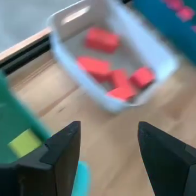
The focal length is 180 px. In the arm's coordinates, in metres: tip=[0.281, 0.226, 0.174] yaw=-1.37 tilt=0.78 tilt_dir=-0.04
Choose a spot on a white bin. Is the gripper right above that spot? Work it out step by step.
White bin: at (163, 65)
Spot straight below the gripper: (76, 157)
Error right in the image: about 0.145 m
Error up in the image: about 0.157 m
Image right, in the arm's axes = (cos(yaw), sin(yaw)) = (cos(-1.37), sin(-1.37)) = (0.199, -0.980)
Image up, in the arm's axes = (-sin(yaw), cos(yaw)) = (0.980, 0.199)
Move = error right * image right + error up * image up = 0.145 * (0.199, -0.980) + 0.157 * (0.980, 0.199) = (0.183, -0.111) m
New position = tip + move = (0.281, 0.226) + (0.183, -0.111) = (0.464, 0.115) m
Length of the move = sqrt(0.183^2 + (-0.111)^2) = 0.214 m
Lined up (within 0.02 m)? 0.214 >= 0.02, so no
